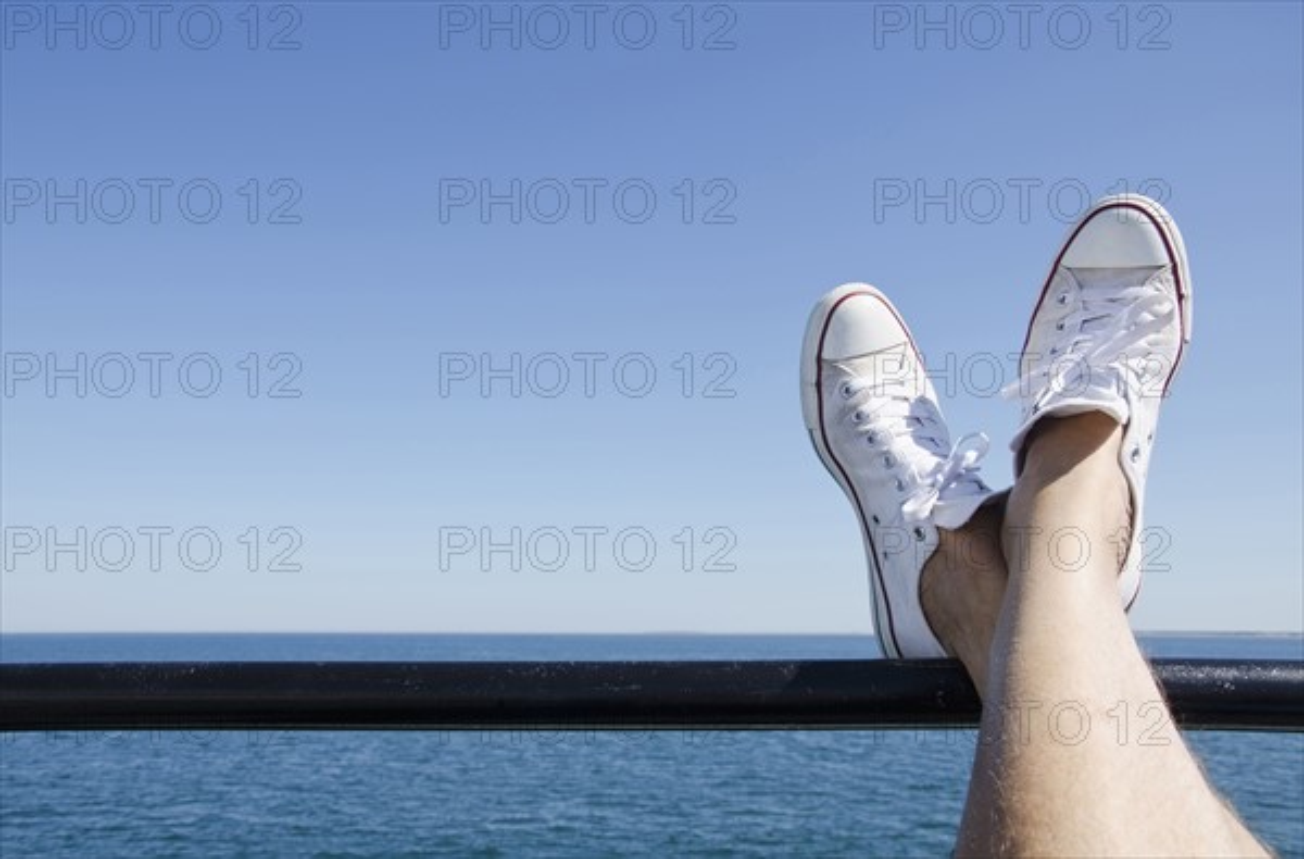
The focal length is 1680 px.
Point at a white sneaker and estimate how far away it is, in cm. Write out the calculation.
Location: (1109, 335)
Opposite edges: (1118, 196), (1126, 605)
Size in pixels = √((1126 - 1118)² + (605 - 196)²) = 409 px
Real size ≈ 27.0 cm
Depth = focal length × real size / size in pixels = 1680 × 27.0 / 409 = 110.9 cm
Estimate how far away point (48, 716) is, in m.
0.670
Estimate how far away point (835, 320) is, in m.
1.161
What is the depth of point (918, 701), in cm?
69.2
